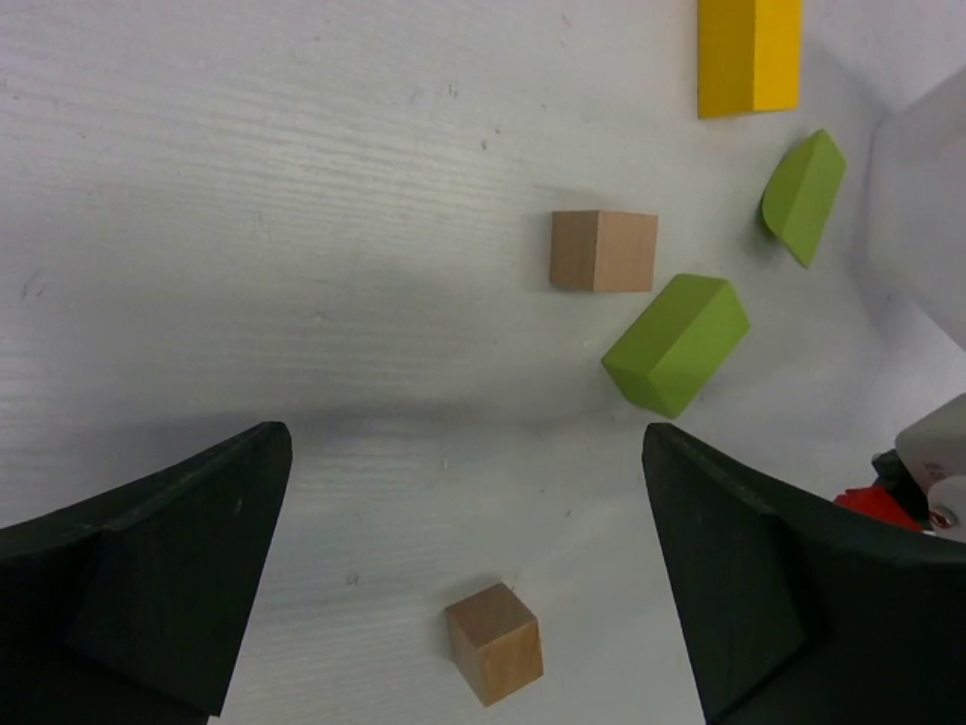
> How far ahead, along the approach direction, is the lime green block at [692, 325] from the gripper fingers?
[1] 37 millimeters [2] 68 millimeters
[2] 68 millimeters
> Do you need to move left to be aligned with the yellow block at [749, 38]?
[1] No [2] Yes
[1] No
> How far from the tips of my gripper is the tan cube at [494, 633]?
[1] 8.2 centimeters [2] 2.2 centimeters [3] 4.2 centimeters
[1] 8.2 centimeters
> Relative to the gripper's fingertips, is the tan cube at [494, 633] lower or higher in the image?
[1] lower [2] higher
[1] lower
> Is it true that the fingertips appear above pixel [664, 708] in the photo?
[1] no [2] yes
[2] yes
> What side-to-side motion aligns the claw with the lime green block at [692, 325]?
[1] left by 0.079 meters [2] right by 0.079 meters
[2] right by 0.079 meters
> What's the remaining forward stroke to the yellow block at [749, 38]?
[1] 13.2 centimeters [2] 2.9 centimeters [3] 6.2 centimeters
[1] 13.2 centimeters
